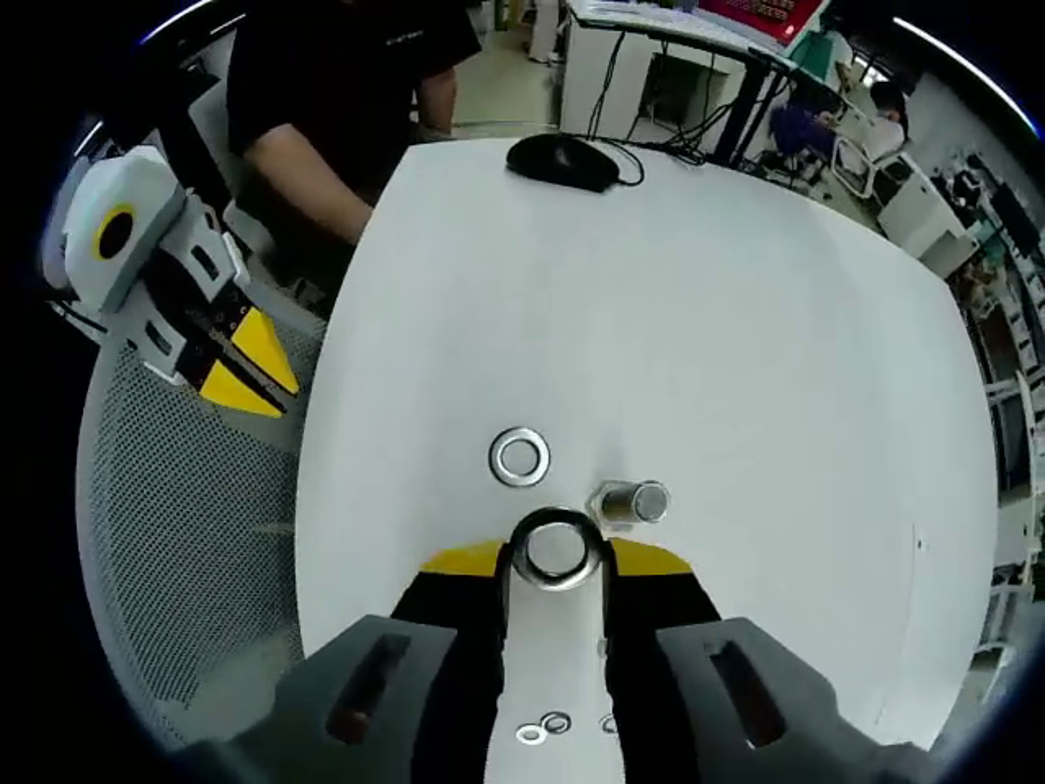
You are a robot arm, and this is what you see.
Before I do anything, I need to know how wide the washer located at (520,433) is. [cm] 3.6 cm.
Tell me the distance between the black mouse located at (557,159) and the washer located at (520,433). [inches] 10.2 in.
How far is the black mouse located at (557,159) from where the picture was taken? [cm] 27.8 cm.
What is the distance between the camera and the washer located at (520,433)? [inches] 8.2 in.
